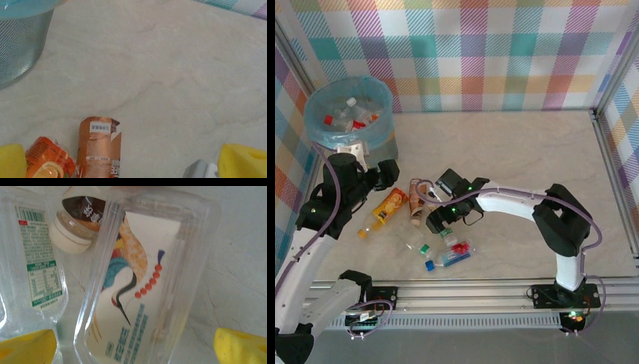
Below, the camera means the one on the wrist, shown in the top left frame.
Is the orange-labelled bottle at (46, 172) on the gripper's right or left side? Going by the photo, left.
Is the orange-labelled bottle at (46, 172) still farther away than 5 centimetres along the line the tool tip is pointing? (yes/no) yes
